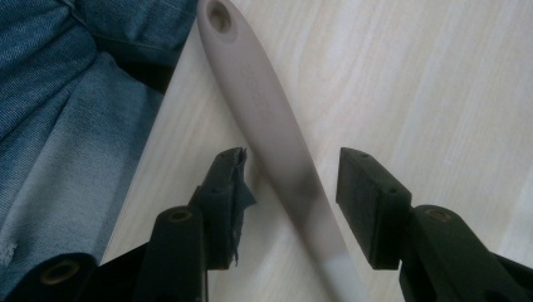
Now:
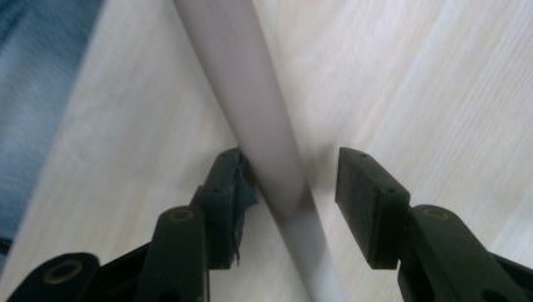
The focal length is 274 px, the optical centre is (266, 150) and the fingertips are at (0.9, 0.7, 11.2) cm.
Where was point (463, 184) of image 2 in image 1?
[461, 210]
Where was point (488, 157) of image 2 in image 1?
[477, 187]
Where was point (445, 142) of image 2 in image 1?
[441, 178]
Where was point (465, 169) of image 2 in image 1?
[461, 197]
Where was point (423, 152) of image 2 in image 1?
[424, 187]
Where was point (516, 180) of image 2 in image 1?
[502, 203]
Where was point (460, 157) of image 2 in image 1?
[455, 189]
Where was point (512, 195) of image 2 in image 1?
[502, 216]
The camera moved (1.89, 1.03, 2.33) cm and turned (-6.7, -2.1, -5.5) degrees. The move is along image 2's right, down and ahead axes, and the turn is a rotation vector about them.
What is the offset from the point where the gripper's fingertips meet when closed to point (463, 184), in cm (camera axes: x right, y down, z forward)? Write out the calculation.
Match in image 1: (461, 210)
Lens distortion: small
Corrected for the turn = (461, 210) rotated by (6.7, 2.1, 5.5) degrees = (467, 197)
Disparity in y = 197 − 184 = 13 px
Pixels from centre = 197 − 150 = 47 px
Depth = (focal length × move down − pixels from centre × move ahead) ÷ disparity = (274 × 1.03 − 47 × 2.33) ÷ 13 = (282.22 − 109.51) ÷ 13 = 172.71 ÷ 13 = 13.3 cm
Right of the camera = (x − centre x) × depth ÷ focal length = (463 − 266) × 13.3 ÷ 274 = 9.6 cm
Down from the camera = (y − centre y) × depth ÷ focal length = (184 − 150) × 13.3 ÷ 274 = 1.7 cm
Offset = (right, down, depth) − fingertips = (9.6, 1.7, 13.3) − (0.9, 0.7, 11.2) = (8.7, 1.0, 2.1) cm
Is that point where the fingertips would close? no
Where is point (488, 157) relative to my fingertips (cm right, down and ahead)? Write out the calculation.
Match in image 1: (477, 187)
Lens distortion: small
Corrected for the turn = (477, 187) rotated by (6.7, 2.1, 5.5) degrees = (487, 176)
Disparity in y = 176 − 157 = 19 px
Pixels from centre = 176 − 150 = 26 px
Depth = (focal length × move down − pixels from centre × move ahead) ÷ disparity = (274 × 1.03 − 26 × 2.33) ÷ 19 = (282.22 − 60.58) ÷ 19 = 221.64 ÷ 19 = 11.7 cm
Right of the camera = (x − centre x) × depth ÷ focal length = (488 − 266) × 11.7 ÷ 274 = 9.5 cm
Down from the camera = (y − centre y) × depth ÷ focal length = (157 − 150) × 11.7 ÷ 274 = 0.3 cm
Offset = (right, down, depth) − fingertips = (9.5, 0.3, 11.7) − (0.9, 0.7, 11.2) = (8.6, -0.4, 0.5) cm
Is that point where the fingertips would close? no
